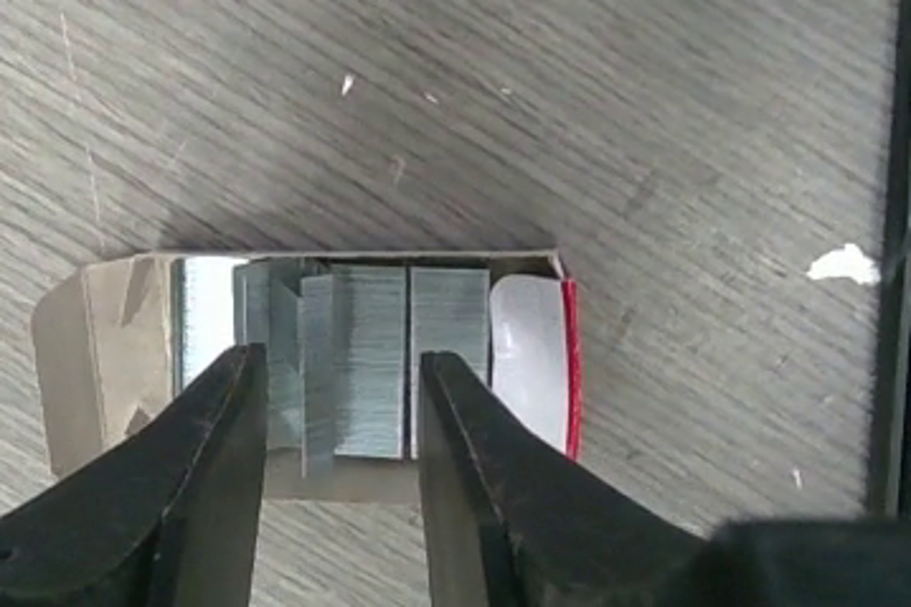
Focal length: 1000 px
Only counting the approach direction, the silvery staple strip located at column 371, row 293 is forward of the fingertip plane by 16 millimeters.
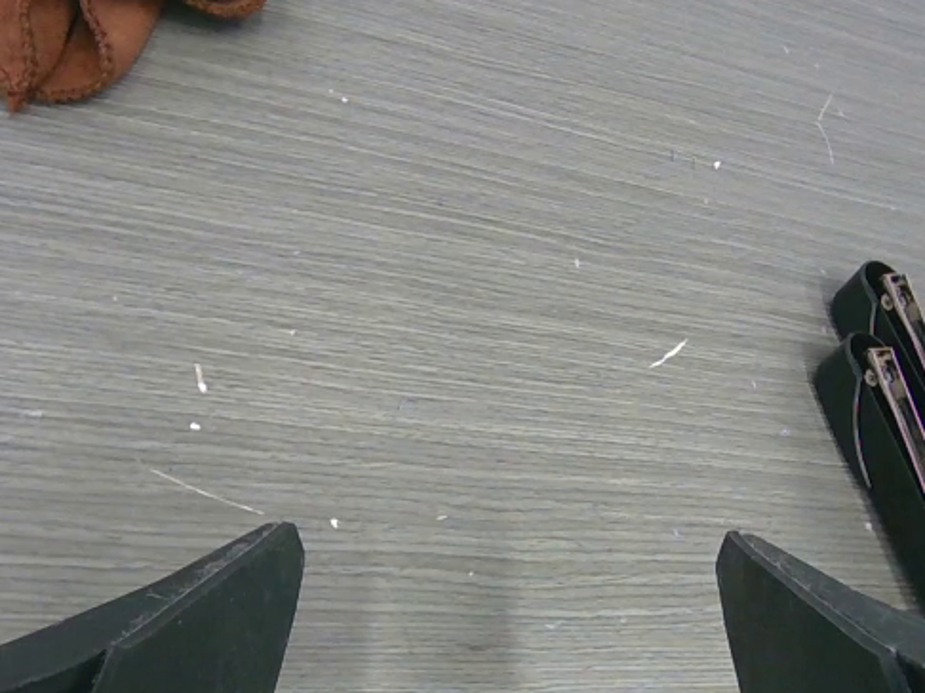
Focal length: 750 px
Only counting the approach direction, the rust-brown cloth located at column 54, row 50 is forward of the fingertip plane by 197 millimeters.
